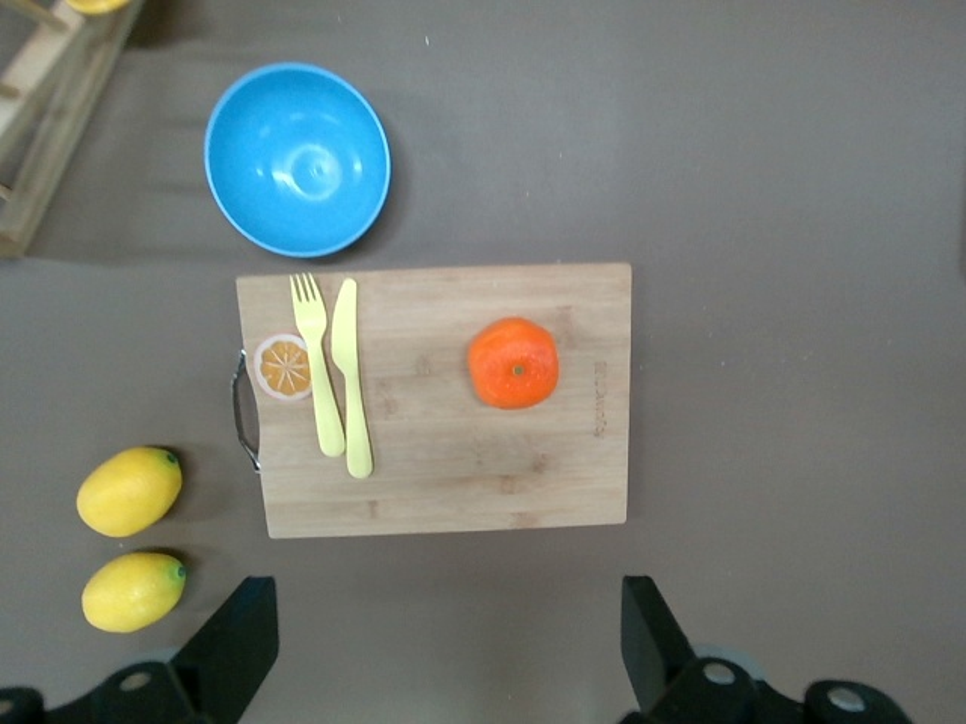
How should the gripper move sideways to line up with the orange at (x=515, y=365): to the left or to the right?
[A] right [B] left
[A] right
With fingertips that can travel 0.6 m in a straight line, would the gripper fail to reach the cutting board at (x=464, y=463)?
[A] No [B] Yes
[A] No
